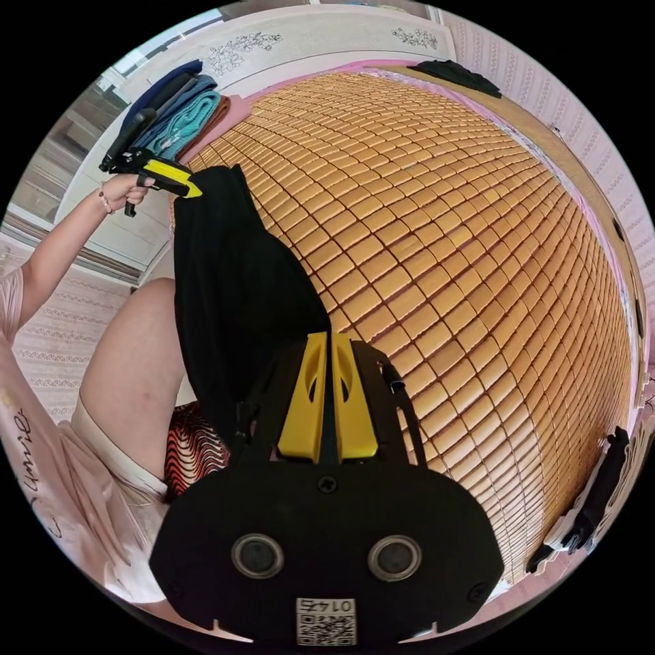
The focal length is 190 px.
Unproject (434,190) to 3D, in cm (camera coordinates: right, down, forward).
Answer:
(15.0, -20.7, 20.5)

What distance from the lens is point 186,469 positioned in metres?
0.247

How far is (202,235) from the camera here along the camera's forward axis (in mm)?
234

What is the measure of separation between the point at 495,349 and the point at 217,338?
333 mm

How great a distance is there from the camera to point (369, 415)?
70mm

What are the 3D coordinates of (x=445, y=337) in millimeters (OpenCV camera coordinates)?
(127, 3, 189)

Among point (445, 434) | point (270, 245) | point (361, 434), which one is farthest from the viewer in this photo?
point (270, 245)

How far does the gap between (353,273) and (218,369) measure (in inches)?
7.74

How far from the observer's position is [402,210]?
21.0 centimetres

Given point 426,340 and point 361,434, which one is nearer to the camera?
point 361,434

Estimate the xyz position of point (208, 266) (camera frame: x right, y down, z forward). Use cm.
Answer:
(-16.7, -9.4, 22.5)

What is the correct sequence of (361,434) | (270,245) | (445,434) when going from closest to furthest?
(361,434), (445,434), (270,245)

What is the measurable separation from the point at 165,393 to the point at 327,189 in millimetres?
432

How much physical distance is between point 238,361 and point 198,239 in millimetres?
203

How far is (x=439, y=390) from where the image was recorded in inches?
7.20

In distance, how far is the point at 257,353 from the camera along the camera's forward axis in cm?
20.5

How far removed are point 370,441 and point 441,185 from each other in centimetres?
32.9

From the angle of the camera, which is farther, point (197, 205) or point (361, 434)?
point (197, 205)

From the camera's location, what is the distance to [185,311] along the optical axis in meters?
0.218

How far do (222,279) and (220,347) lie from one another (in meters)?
0.089

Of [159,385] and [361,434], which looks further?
[159,385]

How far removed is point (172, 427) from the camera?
0.896ft

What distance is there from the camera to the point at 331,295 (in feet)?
0.698
